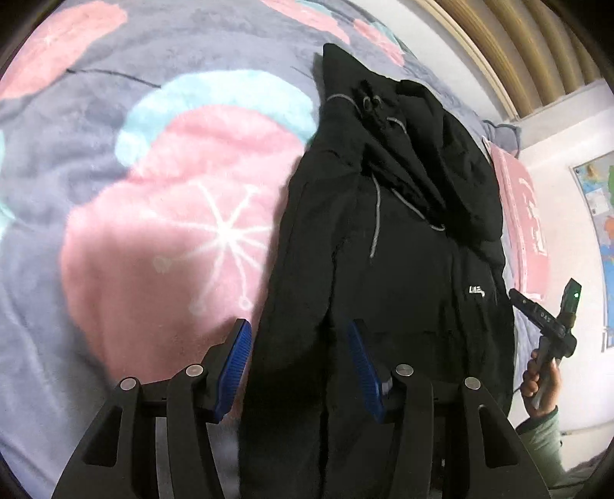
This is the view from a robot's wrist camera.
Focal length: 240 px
[request] Along the viewing direction, how far away is the small white logo at pixel (x=477, y=289) (cm)? Leave out the unit.
[reply] 28.9
[request] From where this photo was taken, how far away is the fleece blanket at pixel (x=161, y=215) (cm)? Leave out the unit.
[reply] 11.4
[request] Need the farther of the spot at (x=114, y=170) and the black hooded jacket at pixel (x=391, y=237) from the camera.
[reply] black hooded jacket at pixel (x=391, y=237)
[request] What's farther from the viewpoint: the spot at (x=499, y=286) or the spot at (x=198, y=74)?
[reply] spot at (x=499, y=286)
[request] How far is the spot at (x=317, y=224) from me, looking through this camera (cm)? Leave out the unit.
[reply] 14.5
